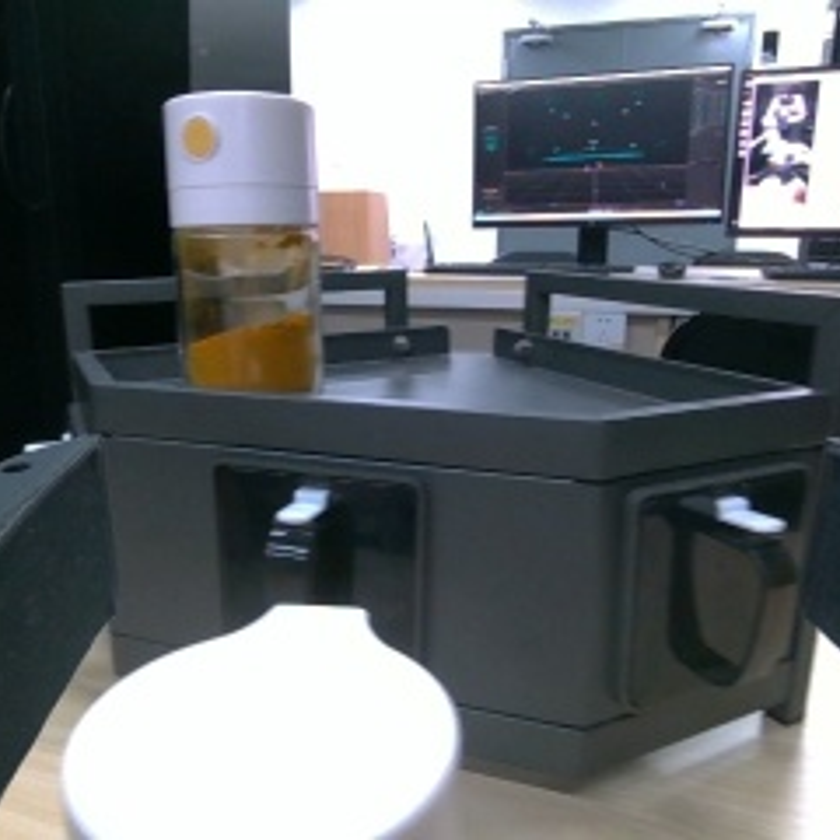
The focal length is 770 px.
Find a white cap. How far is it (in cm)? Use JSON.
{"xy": [243, 148], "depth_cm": 24.0}
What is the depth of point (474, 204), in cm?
198.5
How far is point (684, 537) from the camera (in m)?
0.202
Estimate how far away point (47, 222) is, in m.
1.576
